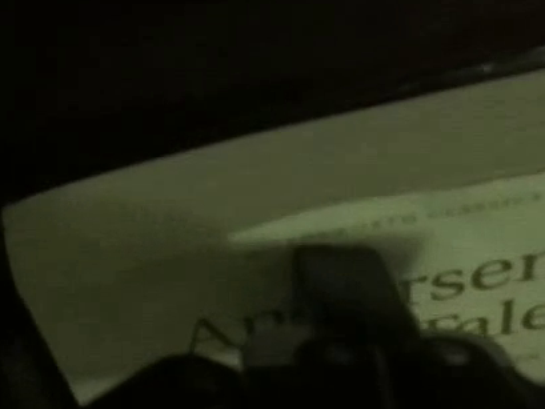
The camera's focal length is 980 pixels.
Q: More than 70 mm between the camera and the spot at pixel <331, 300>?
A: Yep.
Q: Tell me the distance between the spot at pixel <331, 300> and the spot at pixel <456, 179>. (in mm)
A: 30
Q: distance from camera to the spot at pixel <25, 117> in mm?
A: 161
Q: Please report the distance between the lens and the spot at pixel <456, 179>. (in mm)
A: 159
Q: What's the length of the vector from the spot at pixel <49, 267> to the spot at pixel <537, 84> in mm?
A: 88
